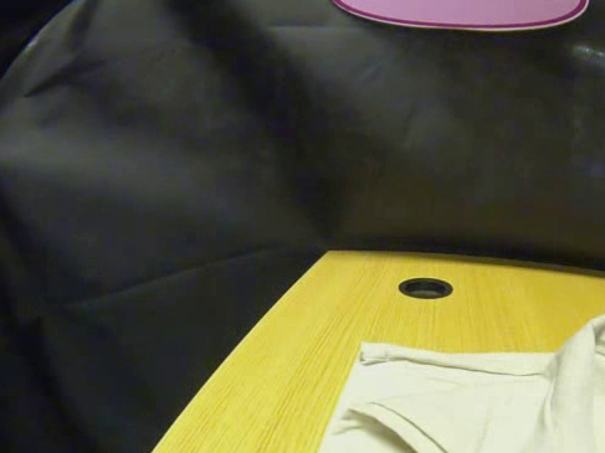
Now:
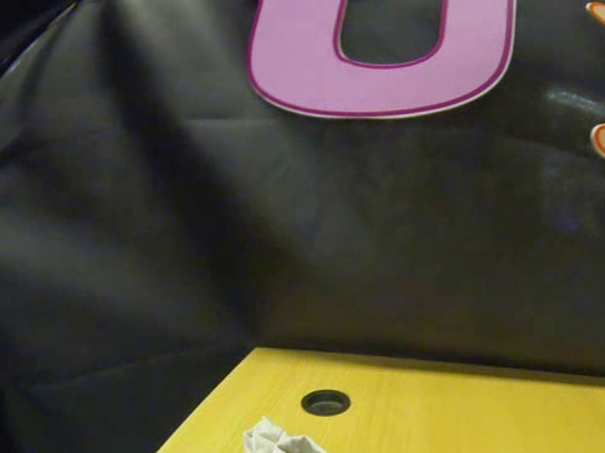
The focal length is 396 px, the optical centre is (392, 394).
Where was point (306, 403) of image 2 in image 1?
[404, 290]
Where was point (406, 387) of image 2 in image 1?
[501, 285]
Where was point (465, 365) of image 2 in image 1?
[550, 270]
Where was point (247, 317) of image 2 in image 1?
[321, 219]
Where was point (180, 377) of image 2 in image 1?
[248, 285]
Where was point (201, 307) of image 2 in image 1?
[276, 205]
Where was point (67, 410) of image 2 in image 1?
[114, 332]
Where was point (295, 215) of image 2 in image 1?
[384, 110]
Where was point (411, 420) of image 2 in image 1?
[519, 309]
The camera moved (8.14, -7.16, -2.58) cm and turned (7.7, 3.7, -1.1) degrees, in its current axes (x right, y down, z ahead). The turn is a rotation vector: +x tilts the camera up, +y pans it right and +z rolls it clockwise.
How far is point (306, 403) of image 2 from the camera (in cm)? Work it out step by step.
Match in image 1: (404, 290)
Lens distortion: too large to triangulate
Depth by eye ≈ 42.8 cm
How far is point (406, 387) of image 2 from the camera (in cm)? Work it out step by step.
Match in image 1: (501, 285)
Lens distortion: too large to triangulate
Depth by eye ≈ 47.4 cm
